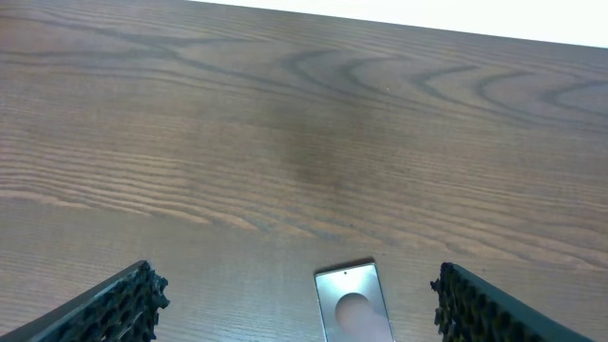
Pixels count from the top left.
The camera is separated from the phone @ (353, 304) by 36 centimeters.
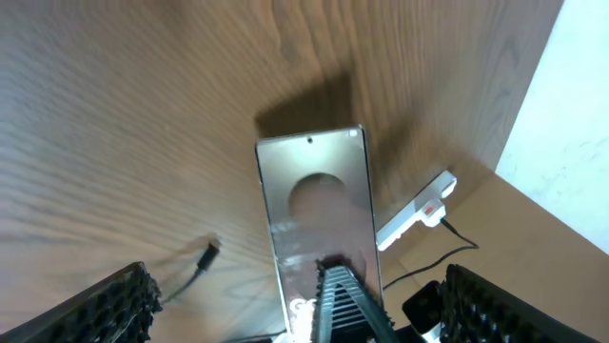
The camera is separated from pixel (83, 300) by 7 centimeters.
